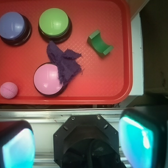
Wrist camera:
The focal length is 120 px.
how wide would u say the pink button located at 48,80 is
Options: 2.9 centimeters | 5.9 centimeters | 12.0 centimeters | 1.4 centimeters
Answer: 5.9 centimeters
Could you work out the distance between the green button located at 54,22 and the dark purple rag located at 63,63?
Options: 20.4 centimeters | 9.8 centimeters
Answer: 9.8 centimeters
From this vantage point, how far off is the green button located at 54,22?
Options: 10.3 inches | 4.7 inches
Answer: 10.3 inches
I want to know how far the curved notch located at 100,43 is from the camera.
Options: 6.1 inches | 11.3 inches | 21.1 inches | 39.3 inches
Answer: 11.3 inches
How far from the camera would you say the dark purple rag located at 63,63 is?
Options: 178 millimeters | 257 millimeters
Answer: 257 millimeters
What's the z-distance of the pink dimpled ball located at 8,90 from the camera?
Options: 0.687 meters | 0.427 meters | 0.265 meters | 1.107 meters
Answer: 0.265 meters
